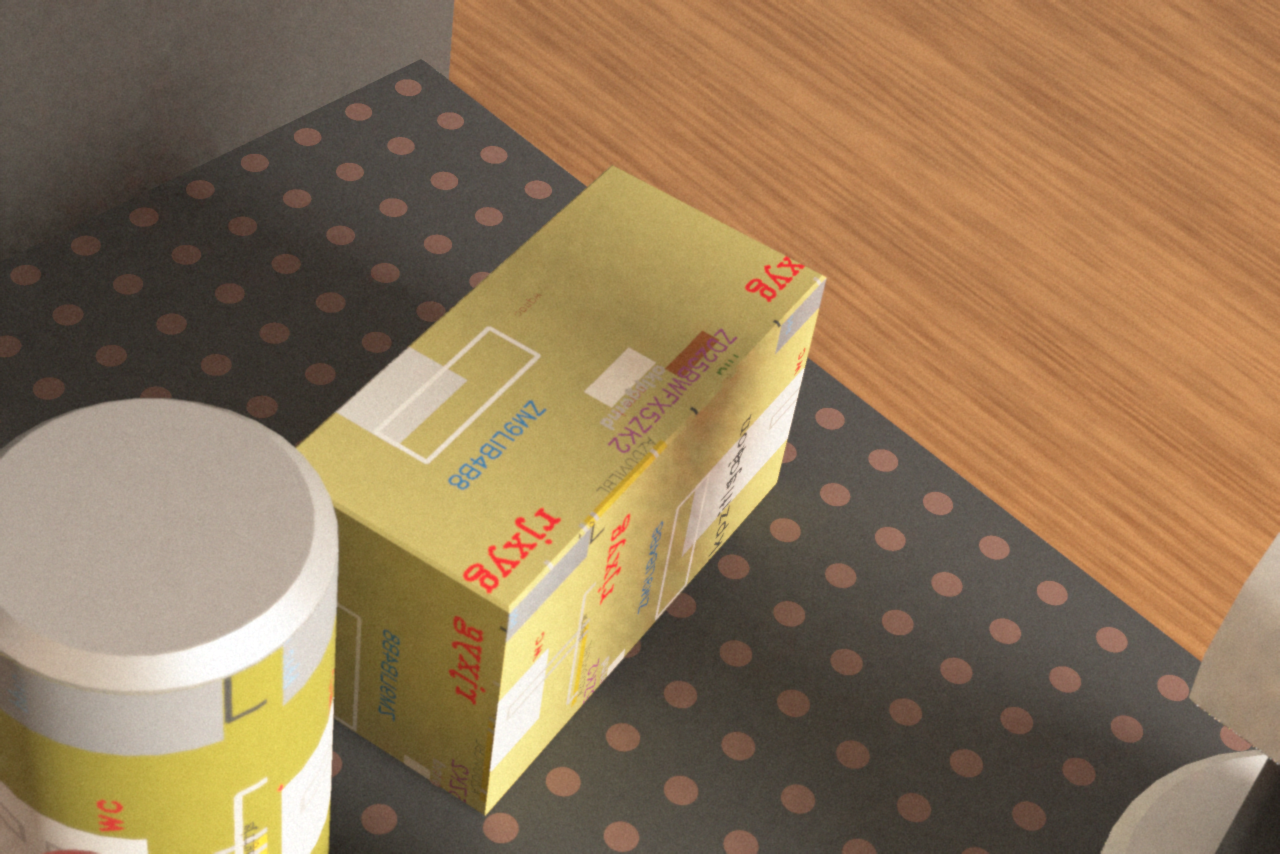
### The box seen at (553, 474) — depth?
18.6 inches.

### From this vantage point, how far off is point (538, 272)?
20.3 inches.

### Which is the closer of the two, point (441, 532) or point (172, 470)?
Point (172, 470).

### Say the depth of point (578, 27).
74.3 inches.

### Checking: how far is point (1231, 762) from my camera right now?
19.4 inches.

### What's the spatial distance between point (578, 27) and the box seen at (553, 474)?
57.2 inches.

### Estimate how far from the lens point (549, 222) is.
20.7 inches.

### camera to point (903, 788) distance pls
20.5 inches.

